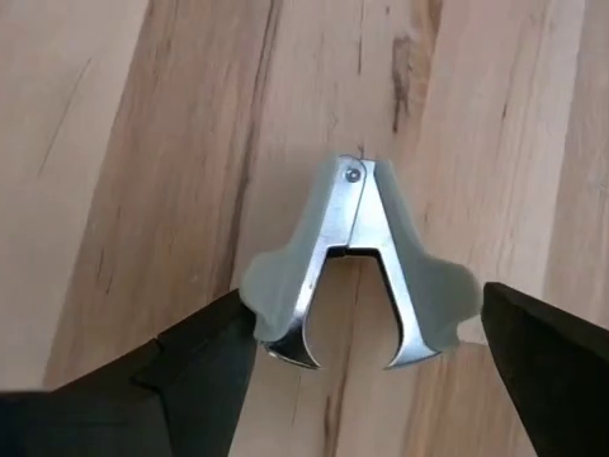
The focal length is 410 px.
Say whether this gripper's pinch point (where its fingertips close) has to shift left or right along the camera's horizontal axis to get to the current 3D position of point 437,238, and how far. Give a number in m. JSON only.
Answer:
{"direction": "right", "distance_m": 0.019}

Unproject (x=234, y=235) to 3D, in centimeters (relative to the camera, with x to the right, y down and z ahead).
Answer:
(-2.0, 0.2, 12.2)

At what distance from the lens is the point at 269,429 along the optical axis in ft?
0.377

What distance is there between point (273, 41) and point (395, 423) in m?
0.119

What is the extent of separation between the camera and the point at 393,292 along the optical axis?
0.094 m

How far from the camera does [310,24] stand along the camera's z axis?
12.8cm

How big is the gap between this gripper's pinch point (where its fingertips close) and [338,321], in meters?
0.016

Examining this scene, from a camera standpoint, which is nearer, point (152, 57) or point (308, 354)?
point (308, 354)

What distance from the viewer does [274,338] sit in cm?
9.2

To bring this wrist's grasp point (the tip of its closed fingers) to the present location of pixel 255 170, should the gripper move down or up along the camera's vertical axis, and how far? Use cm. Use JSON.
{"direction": "up", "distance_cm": 3.6}

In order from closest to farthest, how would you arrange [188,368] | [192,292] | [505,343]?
[188,368] < [505,343] < [192,292]

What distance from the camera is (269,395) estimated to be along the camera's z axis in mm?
116

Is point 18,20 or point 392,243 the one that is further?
point 18,20

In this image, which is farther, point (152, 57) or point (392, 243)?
point (152, 57)

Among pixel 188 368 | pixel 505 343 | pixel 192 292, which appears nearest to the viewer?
pixel 188 368

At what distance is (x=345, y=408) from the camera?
0.114 metres

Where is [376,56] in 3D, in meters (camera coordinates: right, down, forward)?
(0.022, -0.053, 0.126)

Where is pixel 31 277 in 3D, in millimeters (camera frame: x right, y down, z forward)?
(-78, 14, 124)

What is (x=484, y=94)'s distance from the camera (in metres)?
0.122

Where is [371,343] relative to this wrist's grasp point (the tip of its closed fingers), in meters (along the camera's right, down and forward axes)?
(-0.001, 0.014, 0.008)

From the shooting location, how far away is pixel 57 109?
129 mm

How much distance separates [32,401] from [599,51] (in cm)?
16.1

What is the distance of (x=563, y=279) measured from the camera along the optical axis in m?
0.115

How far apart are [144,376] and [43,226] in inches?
3.29

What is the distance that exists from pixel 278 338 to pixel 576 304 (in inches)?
3.47

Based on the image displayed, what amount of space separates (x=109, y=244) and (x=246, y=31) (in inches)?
3.00
